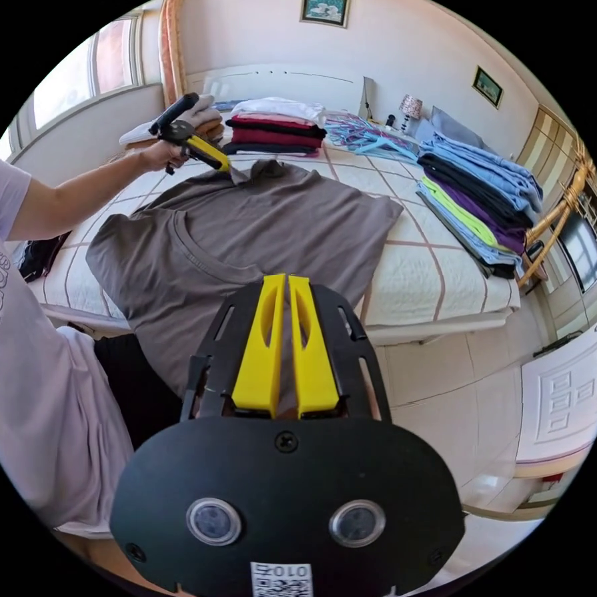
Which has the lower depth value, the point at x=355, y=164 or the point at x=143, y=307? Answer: point at x=143, y=307
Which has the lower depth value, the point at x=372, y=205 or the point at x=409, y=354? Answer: point at x=372, y=205
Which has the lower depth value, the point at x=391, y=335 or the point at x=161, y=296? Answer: point at x=161, y=296
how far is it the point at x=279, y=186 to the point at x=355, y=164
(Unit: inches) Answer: 14.5
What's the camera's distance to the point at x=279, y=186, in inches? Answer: 15.6
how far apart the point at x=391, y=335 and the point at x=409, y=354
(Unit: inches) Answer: 24.4
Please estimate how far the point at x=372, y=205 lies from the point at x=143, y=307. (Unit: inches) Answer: 20.8
